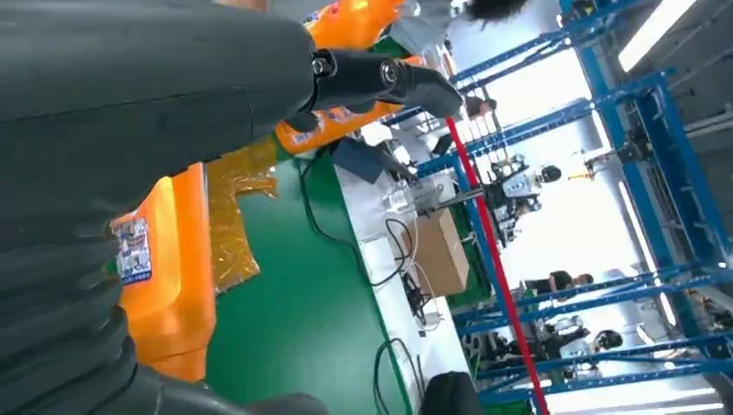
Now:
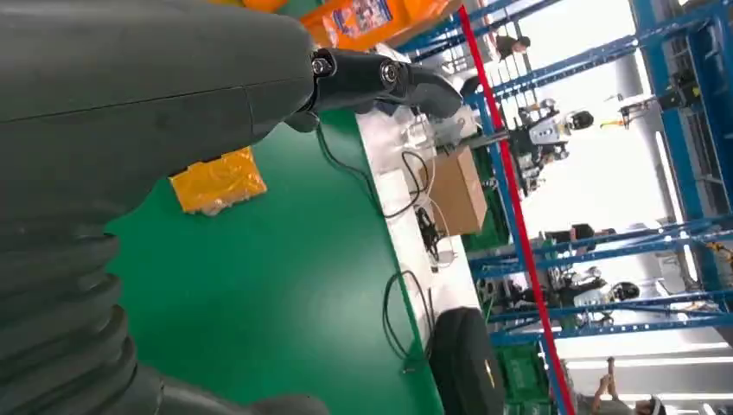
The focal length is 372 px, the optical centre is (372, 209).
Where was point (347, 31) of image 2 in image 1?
[335, 118]
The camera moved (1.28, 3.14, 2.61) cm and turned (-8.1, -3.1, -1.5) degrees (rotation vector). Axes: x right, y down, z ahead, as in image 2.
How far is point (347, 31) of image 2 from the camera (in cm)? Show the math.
Match in image 1: (335, 118)
Lens distortion: small
Without the rotation = (335, 118) rotated by (8.1, 3.1, 1.5) degrees = (357, 60)
Parallax in y = 60 - 31 = 29 px
Pixels from centre = 60 - 209 = -149 px
Depth = (focal length × move down - pixels from centre × move ahead) / parallax = (372 × 3.14 - (-149) × 2.61) / 29 = (1168.08 - (-388.89)) / 29 = 1556.97 / 29 = 53.7 cm
